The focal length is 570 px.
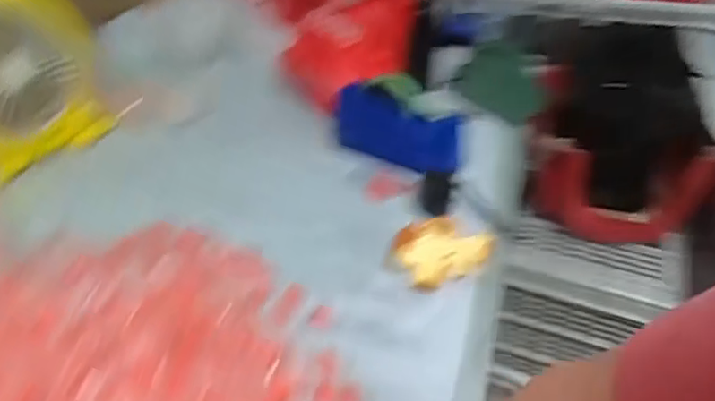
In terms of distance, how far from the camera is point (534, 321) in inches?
37.58

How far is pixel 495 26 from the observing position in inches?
47.63

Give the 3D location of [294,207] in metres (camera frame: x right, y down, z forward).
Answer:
(-0.093, 0.010, 0.843)

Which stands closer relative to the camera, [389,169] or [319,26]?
[389,169]

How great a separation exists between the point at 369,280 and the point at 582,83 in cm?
67.0

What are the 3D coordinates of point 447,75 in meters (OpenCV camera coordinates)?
(0.192, -0.267, 1.214)

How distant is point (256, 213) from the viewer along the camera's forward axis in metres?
0.844

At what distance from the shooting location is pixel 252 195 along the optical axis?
86.9cm

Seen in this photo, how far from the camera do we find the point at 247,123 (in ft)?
3.512

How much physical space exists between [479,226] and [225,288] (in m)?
0.343

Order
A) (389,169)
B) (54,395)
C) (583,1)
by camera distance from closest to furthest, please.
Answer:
(54,395) → (389,169) → (583,1)

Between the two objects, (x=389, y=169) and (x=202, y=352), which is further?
(x=389, y=169)

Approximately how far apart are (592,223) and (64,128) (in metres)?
0.839

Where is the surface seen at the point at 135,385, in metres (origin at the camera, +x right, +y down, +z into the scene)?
(-0.184, 0.153, 0.472)

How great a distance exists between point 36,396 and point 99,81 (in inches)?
29.52

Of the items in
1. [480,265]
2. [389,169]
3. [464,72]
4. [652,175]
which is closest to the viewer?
[480,265]

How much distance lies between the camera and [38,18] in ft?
3.189

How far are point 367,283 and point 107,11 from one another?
0.757 metres

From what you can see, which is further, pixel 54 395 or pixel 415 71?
pixel 415 71

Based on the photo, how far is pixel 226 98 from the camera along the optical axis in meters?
1.103

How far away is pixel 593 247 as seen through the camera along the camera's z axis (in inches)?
36.76

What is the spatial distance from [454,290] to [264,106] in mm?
568

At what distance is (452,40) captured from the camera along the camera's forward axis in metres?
1.212
